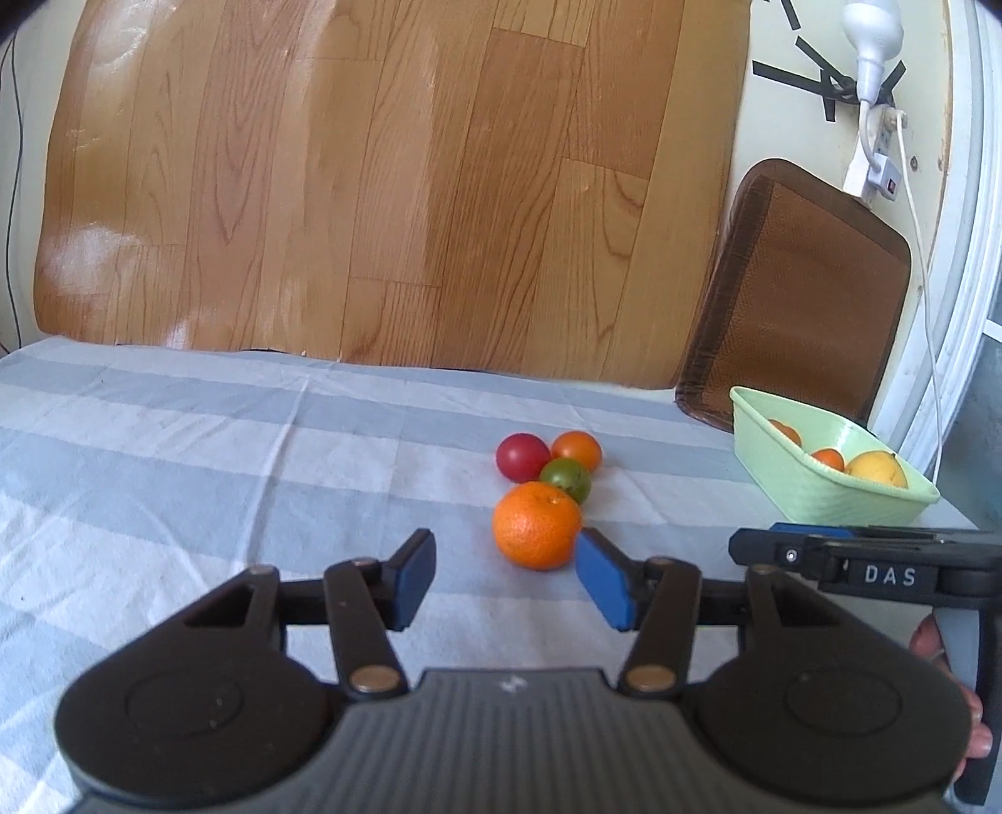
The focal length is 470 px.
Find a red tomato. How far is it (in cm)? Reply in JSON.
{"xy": [521, 458], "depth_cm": 25.7}
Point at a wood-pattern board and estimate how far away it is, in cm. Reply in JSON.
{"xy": [376, 188], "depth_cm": 36.4}
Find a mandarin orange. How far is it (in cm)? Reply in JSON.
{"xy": [537, 525], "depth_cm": 19.2}
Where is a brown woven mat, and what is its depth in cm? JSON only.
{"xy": [796, 301], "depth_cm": 45.9}
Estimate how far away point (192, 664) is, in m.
0.05
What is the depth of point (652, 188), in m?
0.40
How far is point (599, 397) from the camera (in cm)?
46.0
